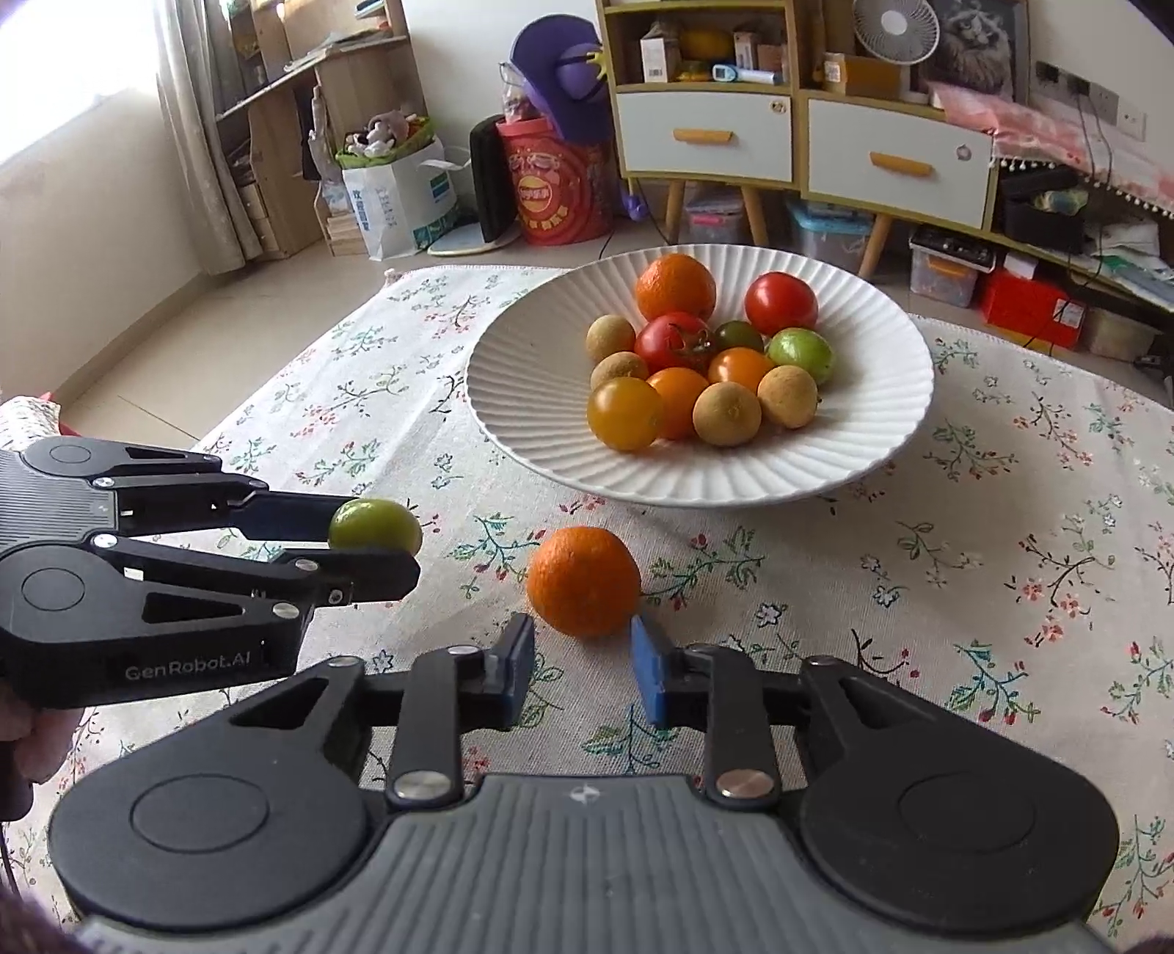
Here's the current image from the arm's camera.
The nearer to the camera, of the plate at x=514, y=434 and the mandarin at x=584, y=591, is the mandarin.
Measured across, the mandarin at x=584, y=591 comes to 0.04 metres.
